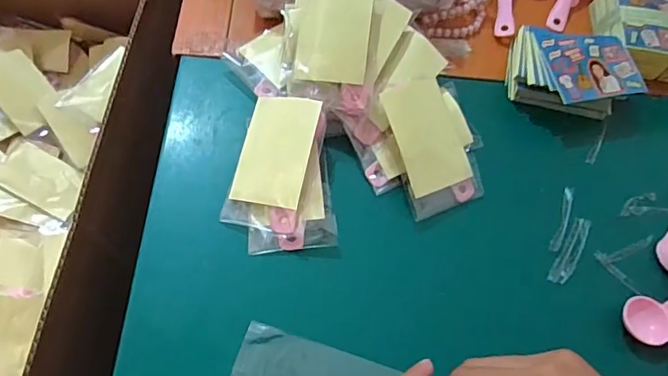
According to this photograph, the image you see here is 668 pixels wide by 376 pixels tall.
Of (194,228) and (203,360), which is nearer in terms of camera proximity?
(203,360)

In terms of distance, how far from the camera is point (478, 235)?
0.418 m

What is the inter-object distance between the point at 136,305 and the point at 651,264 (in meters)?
0.414

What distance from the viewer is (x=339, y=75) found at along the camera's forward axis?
41.6 cm

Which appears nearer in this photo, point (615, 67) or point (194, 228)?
point (194, 228)

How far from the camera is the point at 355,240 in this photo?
397 mm

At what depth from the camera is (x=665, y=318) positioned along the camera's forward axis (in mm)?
382

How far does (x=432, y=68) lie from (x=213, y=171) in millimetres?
209

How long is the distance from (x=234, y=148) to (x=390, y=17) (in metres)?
0.176

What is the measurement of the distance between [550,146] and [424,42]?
156 mm

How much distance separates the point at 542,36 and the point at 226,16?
1.007 ft

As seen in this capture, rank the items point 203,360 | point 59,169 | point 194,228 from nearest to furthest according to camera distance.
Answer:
point 203,360
point 194,228
point 59,169

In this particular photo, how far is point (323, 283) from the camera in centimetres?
38.5

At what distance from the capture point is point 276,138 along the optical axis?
40.7 cm

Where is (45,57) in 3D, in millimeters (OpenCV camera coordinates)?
(-365, -166, 626)

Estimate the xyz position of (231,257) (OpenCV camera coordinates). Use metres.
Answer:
(-0.079, 0.054, 0.382)

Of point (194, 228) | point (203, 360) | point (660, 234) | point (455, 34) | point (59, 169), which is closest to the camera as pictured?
point (203, 360)

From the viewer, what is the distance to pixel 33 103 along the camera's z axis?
0.577 m

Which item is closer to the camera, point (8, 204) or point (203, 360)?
point (203, 360)

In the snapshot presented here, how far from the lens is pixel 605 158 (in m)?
0.466

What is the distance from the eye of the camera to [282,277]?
14.98 inches

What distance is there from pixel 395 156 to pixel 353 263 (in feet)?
0.327

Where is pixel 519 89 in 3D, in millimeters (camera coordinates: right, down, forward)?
(176, -93, 468)
